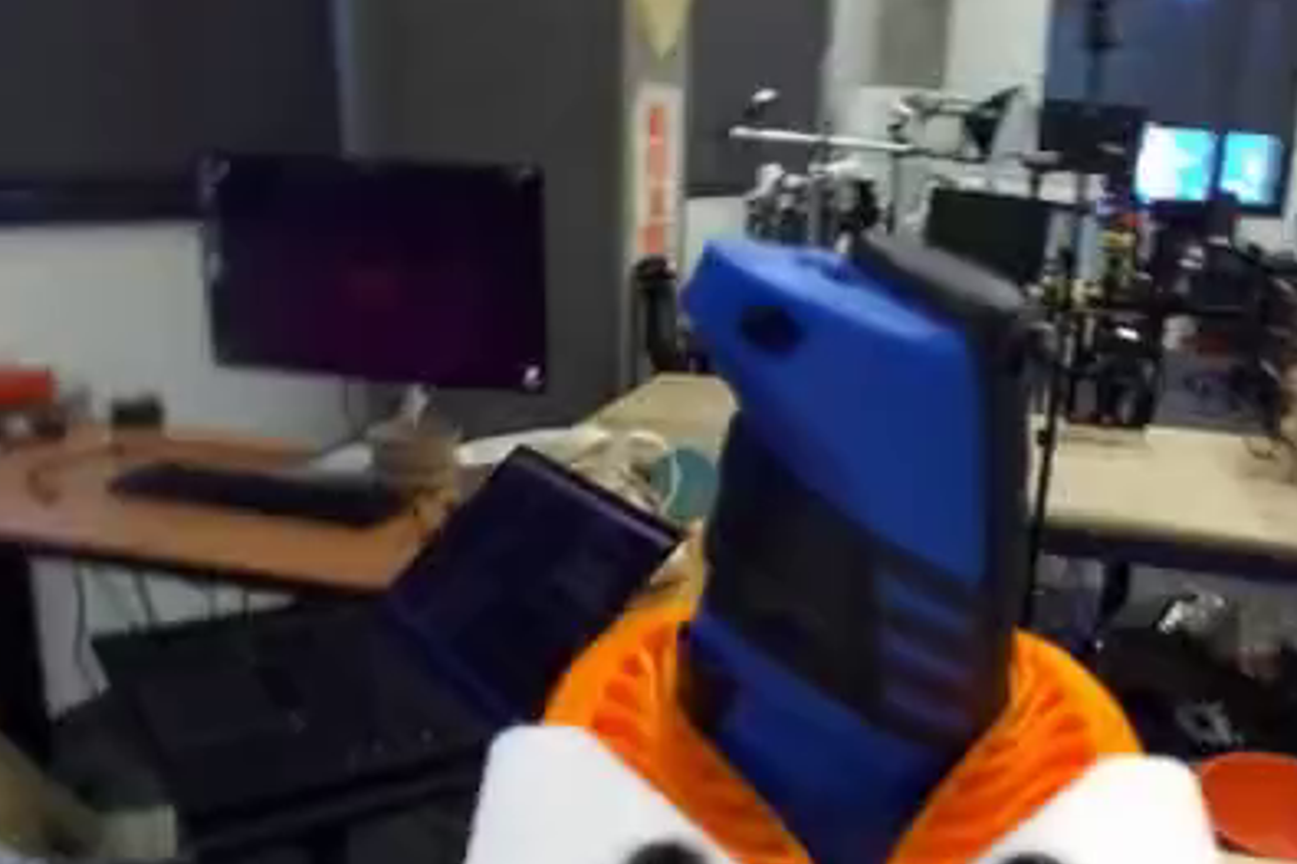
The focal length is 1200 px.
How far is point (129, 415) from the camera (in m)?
2.05
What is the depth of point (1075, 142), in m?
5.39
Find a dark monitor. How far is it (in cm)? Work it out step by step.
Location: (372, 257)
Endpoints: (369, 378), (379, 162)
Apparent size = sqrt((379 - 369)^2 + (378 - 162)^2) = 216 px
Physical size ≈ 34.0 cm
Distance from the camera = focal length * physical size / apparent size = 1200 * 34.0 / 216 = 188.9 cm
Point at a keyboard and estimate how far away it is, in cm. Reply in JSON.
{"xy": [343, 500], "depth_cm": 174.7}
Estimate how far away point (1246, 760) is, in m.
1.08
